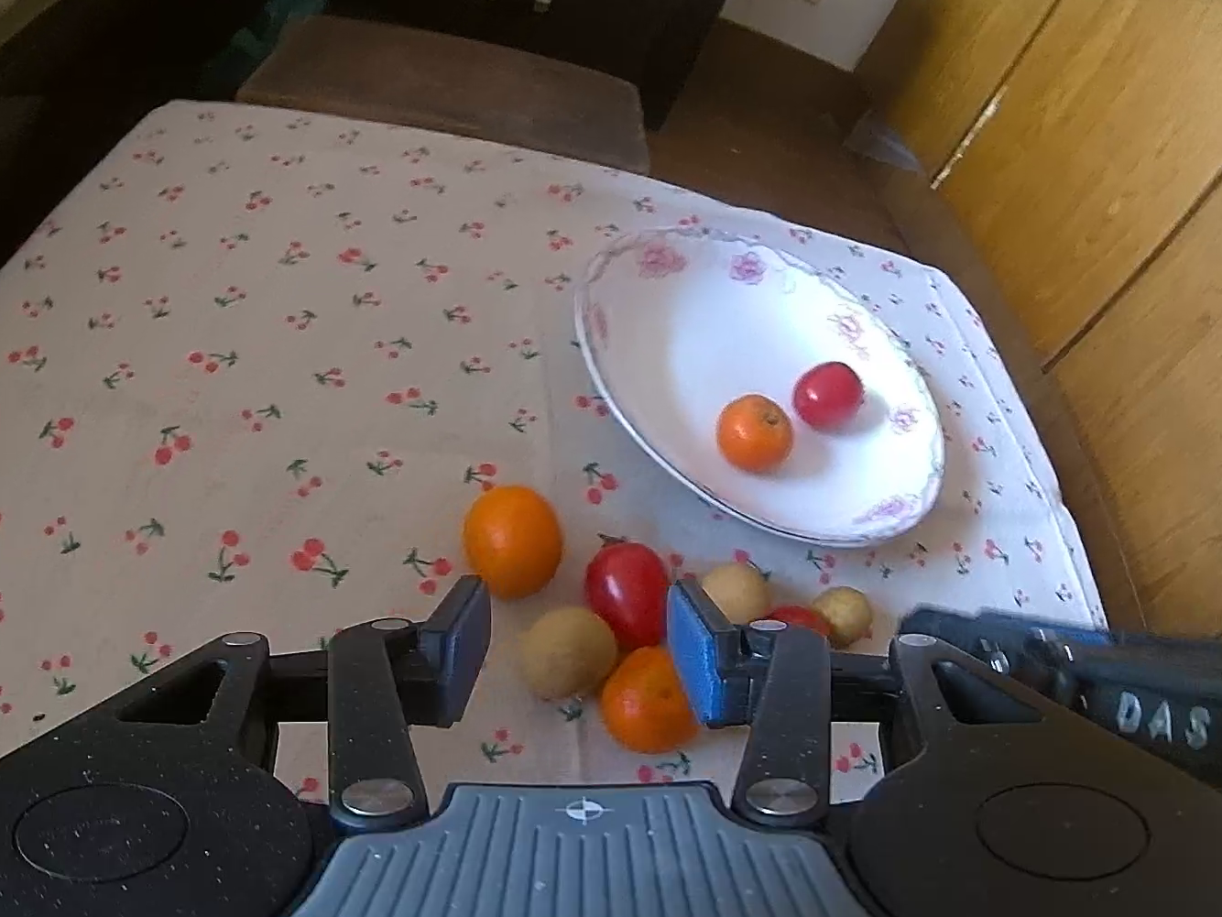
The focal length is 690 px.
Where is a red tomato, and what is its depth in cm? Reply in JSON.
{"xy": [628, 584], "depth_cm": 21.7}
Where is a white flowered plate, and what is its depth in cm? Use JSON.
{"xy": [689, 322], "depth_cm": 33.2}
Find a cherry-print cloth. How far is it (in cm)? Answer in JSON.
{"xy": [236, 393], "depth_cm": 23.3}
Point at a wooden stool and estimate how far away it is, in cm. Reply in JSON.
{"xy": [333, 67], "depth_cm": 39.9}
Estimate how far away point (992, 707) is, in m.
0.076
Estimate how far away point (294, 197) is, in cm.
31.3
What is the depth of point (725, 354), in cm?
32.9
